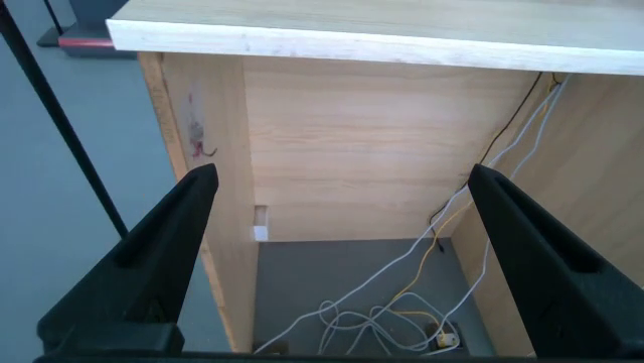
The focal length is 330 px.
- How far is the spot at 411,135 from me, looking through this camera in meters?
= 0.898
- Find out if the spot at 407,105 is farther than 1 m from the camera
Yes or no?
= No.
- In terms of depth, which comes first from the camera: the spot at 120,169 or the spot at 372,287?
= spot at 372,287
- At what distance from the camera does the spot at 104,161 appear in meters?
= 1.332
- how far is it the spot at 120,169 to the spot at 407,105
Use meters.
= 1.107
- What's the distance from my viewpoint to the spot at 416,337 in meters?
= 1.024
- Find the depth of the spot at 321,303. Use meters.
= 1.057
